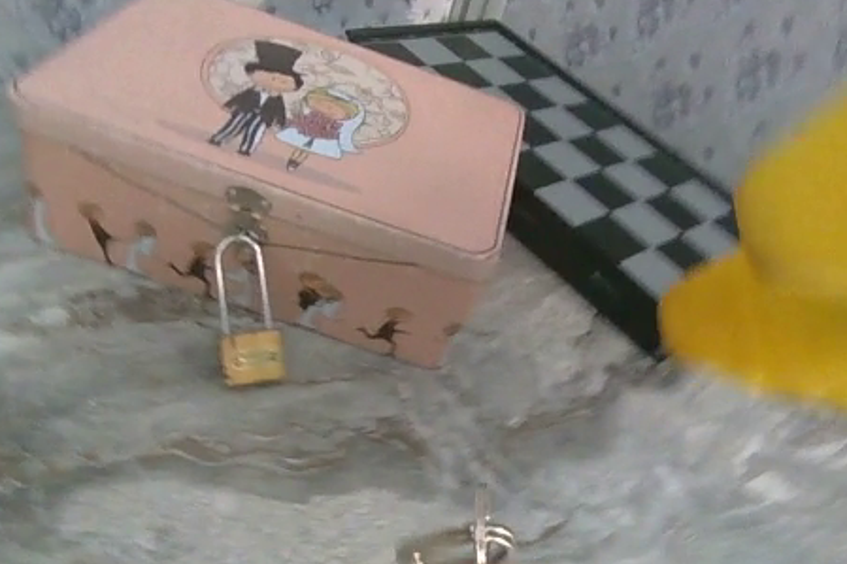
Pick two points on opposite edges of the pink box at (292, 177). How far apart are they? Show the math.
True size ≈ 24.2 cm
Opposite edges: (19, 79), (500, 252)
Size in the image = √((500 - 19)² + (252 - 79)²) = 511 px
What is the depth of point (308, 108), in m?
0.406
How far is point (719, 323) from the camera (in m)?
0.156
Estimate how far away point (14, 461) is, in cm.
30.7
